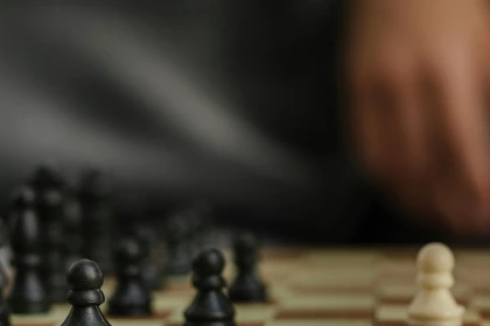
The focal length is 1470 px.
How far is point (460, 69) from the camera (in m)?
0.62
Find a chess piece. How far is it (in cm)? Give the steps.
Position in the image: (51, 228)
Opposite edges: (47, 164), (56, 303)
Apparent size = sqrt((56 - 47)**2 + (303 - 164)**2) = 139 px
Actual size ~ 4.3 cm
Depth = focal length * actual size / apparent size = 1470 * 4.3 / 139 = 45.5 cm
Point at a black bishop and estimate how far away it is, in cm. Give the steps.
Position in the image: (26, 256)
Opposite edges: (22, 186), (29, 313)
Apparent size = sqrt((29 - 22)**2 + (313 - 186)**2) = 127 px
Actual size ~ 3.8 cm
Depth = focal length * actual size / apparent size = 1470 * 3.8 / 127 = 44.0 cm
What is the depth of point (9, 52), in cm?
67.7
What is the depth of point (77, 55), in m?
0.68
